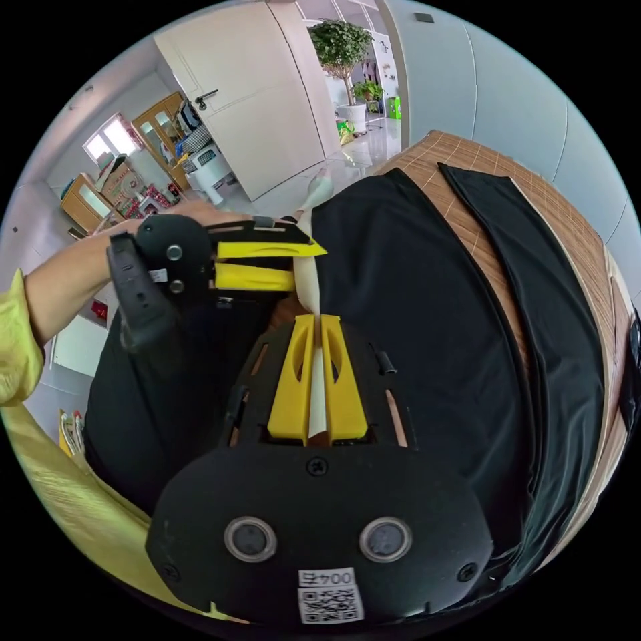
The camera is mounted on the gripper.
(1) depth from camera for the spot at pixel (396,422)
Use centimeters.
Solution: 6.1 cm
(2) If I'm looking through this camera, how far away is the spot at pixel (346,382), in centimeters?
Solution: 7.6 cm
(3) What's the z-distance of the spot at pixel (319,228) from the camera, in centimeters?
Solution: 30.4 cm
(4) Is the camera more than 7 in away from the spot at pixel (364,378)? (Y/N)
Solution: N
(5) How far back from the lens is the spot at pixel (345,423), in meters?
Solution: 0.062 m
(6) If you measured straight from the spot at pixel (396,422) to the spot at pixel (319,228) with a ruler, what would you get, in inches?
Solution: 12.7 in
